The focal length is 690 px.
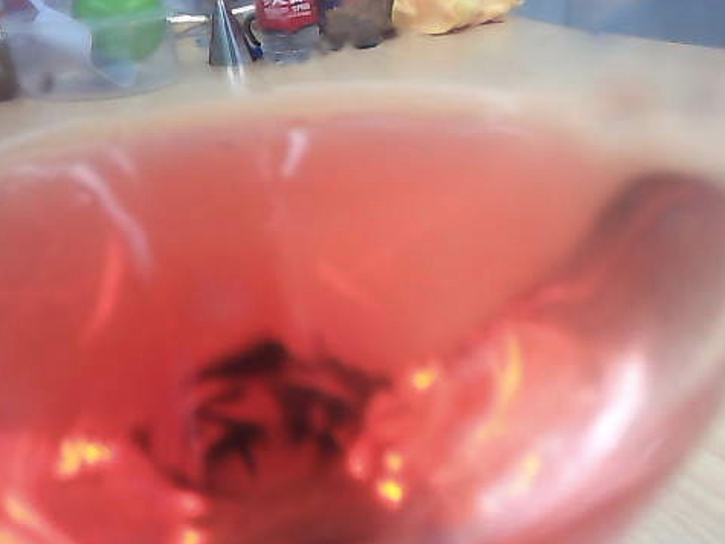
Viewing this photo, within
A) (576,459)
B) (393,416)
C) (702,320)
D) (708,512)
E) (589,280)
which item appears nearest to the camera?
(708,512)

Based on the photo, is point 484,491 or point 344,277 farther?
point 344,277

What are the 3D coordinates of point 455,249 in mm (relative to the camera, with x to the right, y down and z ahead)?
(43, -10, 315)

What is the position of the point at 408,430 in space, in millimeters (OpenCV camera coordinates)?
(14, 48, 211)

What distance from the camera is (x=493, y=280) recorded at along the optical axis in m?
0.289

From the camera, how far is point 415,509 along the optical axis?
185 mm

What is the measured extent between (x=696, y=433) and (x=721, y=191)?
179 mm

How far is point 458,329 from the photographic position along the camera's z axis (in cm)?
25.9

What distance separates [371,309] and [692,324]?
4.68 inches

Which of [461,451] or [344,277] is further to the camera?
[344,277]

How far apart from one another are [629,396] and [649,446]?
0.070 ft

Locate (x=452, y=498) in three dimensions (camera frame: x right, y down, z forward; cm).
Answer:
(2.5, 6.2, 18.9)

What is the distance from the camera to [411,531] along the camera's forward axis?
7.07 inches

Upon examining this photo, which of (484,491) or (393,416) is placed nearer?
(484,491)

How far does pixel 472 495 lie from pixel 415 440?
0.025 meters

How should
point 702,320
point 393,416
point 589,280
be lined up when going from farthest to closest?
point 589,280 → point 702,320 → point 393,416

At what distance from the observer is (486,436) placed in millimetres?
208

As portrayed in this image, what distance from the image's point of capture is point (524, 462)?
0.648ft

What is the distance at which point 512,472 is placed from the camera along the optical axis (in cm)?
19.5

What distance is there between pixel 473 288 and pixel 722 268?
0.101m

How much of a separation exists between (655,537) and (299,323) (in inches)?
5.85

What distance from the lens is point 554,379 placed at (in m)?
0.228

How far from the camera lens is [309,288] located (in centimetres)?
29.5
